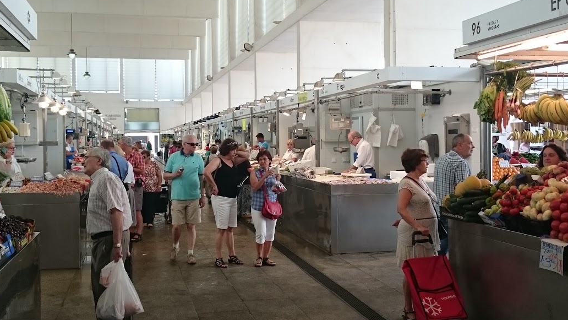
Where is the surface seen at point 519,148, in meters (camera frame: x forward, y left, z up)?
(13.72, -5.30, 0.26)

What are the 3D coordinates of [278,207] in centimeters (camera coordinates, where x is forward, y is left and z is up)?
(818, 8, -63)

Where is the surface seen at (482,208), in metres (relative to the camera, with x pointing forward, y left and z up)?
(5.33, -1.73, -0.42)

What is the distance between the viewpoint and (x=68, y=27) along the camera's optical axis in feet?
77.2

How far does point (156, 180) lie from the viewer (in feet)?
37.4

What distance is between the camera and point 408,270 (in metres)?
5.12

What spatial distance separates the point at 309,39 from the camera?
1307 centimetres

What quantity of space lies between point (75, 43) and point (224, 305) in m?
23.0

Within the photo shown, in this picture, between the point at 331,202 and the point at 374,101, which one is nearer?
the point at 331,202

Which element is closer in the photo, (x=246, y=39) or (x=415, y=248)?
(x=415, y=248)

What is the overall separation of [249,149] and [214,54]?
34.1 feet

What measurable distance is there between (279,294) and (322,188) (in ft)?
9.17

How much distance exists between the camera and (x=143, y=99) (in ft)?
125

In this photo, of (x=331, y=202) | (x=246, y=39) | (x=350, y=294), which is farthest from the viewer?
(x=246, y=39)

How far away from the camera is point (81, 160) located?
620 inches

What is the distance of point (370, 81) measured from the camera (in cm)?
834

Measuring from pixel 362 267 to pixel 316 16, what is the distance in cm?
664

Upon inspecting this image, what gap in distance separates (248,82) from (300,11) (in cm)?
859

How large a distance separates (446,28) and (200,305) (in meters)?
5.72

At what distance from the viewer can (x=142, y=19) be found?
2424cm

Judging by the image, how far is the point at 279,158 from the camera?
13.6 meters

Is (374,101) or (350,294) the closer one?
(350,294)

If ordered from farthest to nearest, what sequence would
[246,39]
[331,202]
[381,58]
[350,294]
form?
[246,39] > [381,58] > [331,202] > [350,294]
